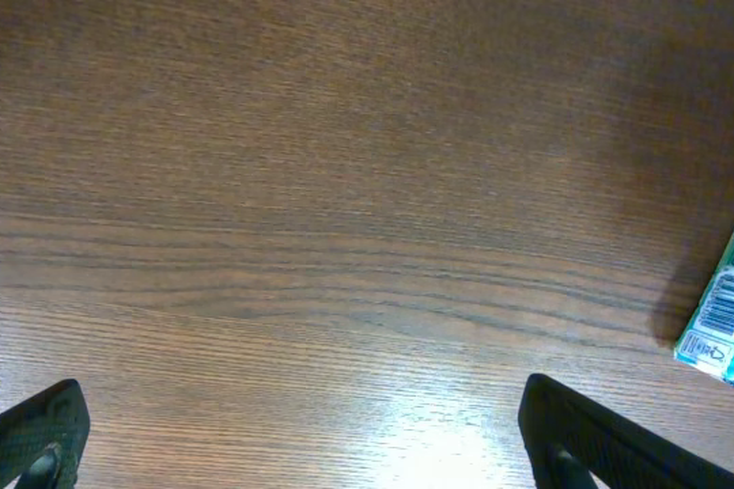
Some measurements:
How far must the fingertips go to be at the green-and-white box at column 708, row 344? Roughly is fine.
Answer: 214 millimeters
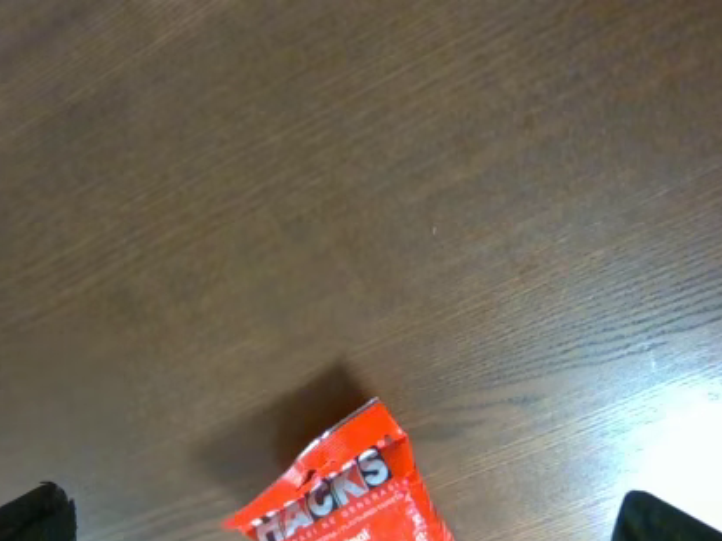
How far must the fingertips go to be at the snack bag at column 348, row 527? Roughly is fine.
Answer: 235 millimeters
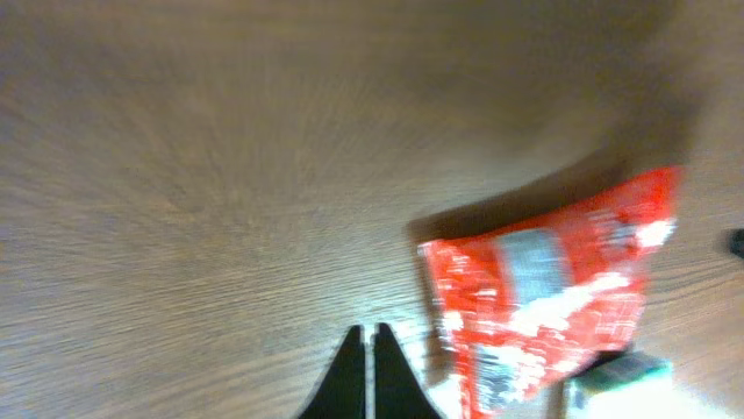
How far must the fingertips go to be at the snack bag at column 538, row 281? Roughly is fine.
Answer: 111 millimeters
